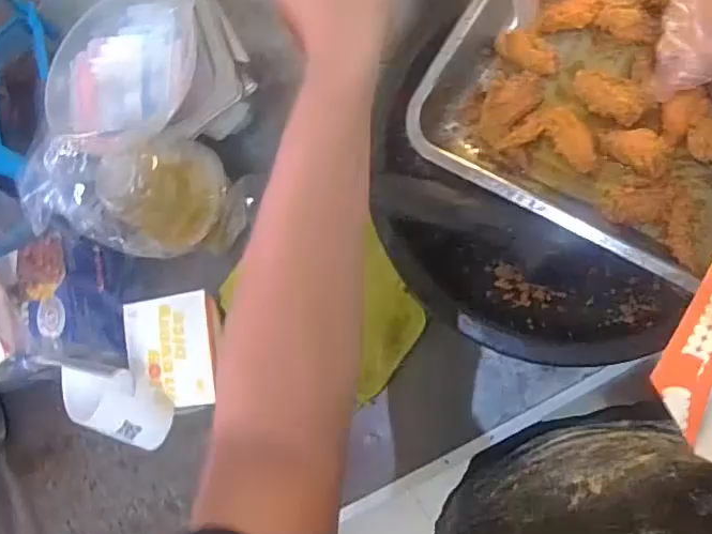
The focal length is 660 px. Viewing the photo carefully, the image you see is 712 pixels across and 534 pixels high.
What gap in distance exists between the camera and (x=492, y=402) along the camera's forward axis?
601mm

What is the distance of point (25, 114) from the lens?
31.62 inches

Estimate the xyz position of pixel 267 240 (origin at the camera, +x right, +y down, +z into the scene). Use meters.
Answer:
(-0.049, -0.014, 0.362)

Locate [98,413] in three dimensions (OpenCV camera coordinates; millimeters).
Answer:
(-259, 138, 596)

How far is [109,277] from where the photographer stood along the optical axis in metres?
0.686

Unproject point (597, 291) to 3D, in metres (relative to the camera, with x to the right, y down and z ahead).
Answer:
(0.204, 0.022, 0.531)

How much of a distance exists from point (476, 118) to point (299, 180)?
0.854ft

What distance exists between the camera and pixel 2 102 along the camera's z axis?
83.2cm

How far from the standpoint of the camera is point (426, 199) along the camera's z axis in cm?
53.3

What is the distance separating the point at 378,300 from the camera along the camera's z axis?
604 mm

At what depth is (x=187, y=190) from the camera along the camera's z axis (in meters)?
0.554

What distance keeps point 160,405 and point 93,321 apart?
11.6cm

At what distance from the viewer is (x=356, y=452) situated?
620mm

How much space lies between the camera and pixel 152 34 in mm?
623
